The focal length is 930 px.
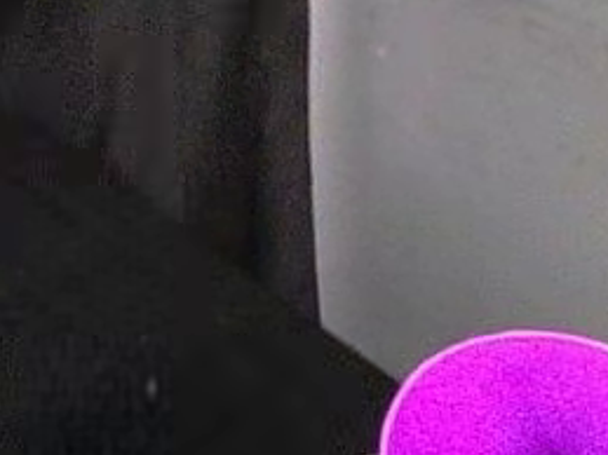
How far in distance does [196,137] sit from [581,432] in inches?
33.22

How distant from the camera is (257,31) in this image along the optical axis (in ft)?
2.937

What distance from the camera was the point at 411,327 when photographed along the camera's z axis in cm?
100.4

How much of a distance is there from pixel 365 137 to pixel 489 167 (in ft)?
0.559

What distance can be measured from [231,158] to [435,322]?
27.0cm

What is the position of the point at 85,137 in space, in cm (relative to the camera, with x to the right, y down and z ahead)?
(-21.1, -9.1, 96.2)

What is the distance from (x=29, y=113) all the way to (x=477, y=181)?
16.79 inches

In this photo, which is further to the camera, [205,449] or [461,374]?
[205,449]

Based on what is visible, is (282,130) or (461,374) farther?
(282,130)

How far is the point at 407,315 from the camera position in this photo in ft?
3.298

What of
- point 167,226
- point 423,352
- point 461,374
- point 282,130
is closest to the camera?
point 461,374

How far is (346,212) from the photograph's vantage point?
1.034m

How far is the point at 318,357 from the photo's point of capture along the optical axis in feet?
1.888

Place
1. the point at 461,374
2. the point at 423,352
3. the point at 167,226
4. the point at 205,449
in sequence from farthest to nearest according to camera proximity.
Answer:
the point at 423,352, the point at 167,226, the point at 205,449, the point at 461,374

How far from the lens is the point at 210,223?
39.33 inches

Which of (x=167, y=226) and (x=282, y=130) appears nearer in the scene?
(x=167, y=226)

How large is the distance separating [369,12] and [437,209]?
0.208 metres

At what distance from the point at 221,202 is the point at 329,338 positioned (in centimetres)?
41.8

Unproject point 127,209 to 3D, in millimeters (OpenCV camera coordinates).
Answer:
(-128, -15, 726)

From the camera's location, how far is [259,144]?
925mm

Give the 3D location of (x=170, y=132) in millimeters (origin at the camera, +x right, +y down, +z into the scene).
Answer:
(-132, -98, 973)

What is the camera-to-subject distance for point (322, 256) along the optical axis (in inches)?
43.07

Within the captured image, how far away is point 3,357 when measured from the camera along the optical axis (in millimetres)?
575
